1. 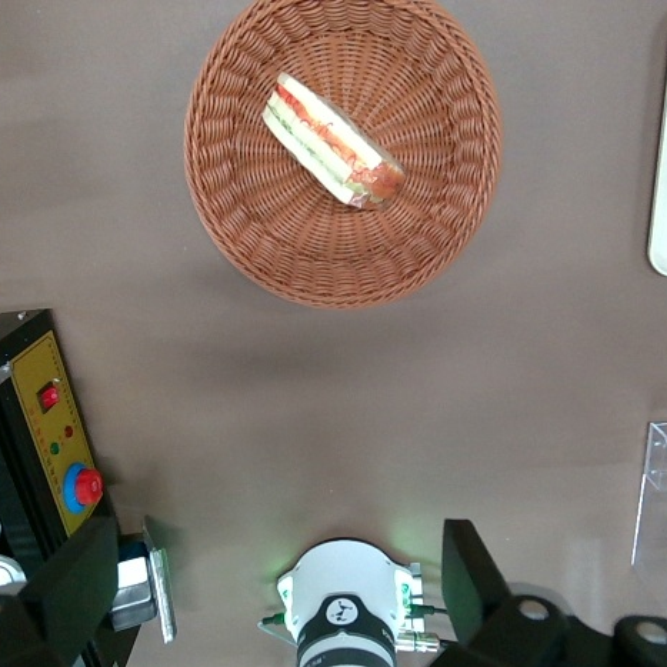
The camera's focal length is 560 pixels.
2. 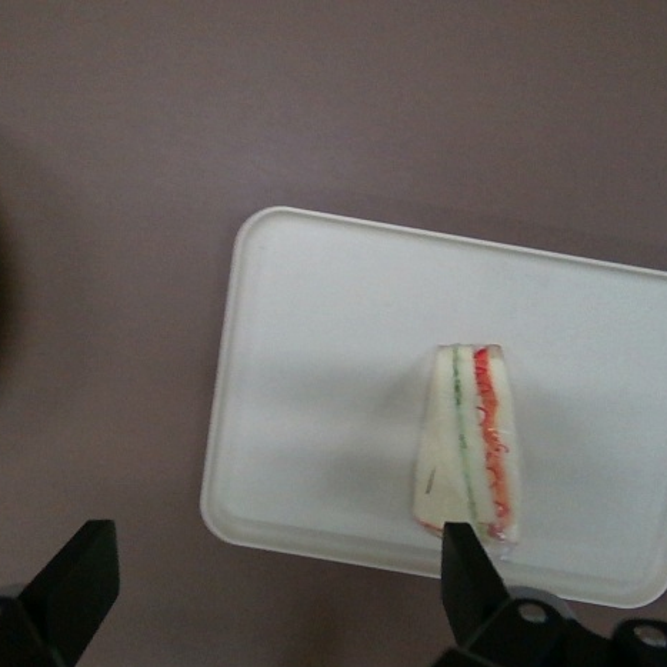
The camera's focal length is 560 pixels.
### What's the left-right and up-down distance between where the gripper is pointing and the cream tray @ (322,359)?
1.1 cm to the right / 0.2 cm up

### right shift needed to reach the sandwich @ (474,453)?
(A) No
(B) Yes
B

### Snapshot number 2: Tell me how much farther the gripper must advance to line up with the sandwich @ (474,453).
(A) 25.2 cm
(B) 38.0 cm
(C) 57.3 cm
A

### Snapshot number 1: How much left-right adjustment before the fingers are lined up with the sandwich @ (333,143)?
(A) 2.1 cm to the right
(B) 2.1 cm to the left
A

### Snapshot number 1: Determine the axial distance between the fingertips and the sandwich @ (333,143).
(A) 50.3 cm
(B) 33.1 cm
B

